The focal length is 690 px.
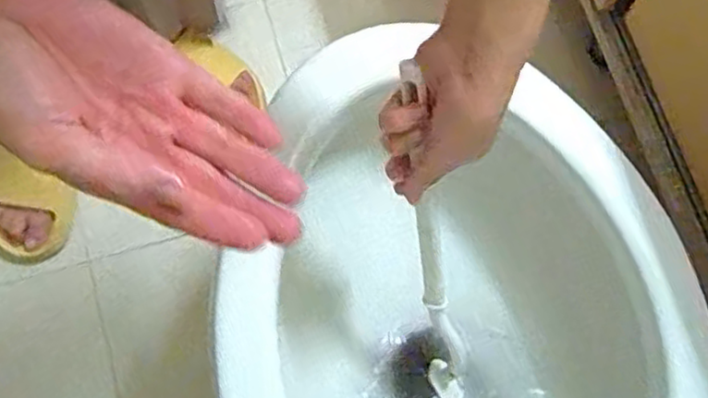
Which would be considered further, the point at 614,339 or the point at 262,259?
the point at 614,339

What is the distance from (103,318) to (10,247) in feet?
0.455

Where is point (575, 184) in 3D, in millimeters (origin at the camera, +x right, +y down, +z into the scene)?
(178, -12, 550)

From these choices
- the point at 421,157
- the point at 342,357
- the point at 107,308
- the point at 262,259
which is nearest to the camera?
the point at 421,157

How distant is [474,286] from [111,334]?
1.541 feet

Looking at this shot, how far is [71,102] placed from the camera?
266 millimetres

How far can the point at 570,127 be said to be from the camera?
1.787 feet

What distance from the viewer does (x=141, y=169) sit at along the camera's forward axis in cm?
26.5

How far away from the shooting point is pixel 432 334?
25.13 inches

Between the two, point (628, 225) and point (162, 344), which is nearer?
point (628, 225)

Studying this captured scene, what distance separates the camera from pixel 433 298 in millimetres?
549

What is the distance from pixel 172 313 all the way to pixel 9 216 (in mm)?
230

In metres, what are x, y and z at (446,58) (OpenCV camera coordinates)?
(0.052, -0.079, 0.390)

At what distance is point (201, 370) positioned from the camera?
3.039ft

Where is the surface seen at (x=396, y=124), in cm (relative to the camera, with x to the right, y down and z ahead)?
(2.7, -4.7, 43.6)

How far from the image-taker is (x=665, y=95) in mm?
826

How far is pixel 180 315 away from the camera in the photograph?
3.071ft

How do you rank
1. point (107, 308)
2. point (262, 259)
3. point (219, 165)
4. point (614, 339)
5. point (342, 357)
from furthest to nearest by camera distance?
point (107, 308), point (342, 357), point (614, 339), point (262, 259), point (219, 165)

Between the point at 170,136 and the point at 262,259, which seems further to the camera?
the point at 262,259

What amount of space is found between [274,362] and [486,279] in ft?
0.851

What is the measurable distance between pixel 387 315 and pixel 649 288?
0.774 ft

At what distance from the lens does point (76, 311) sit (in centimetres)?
88.8

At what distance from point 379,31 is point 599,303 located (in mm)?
295
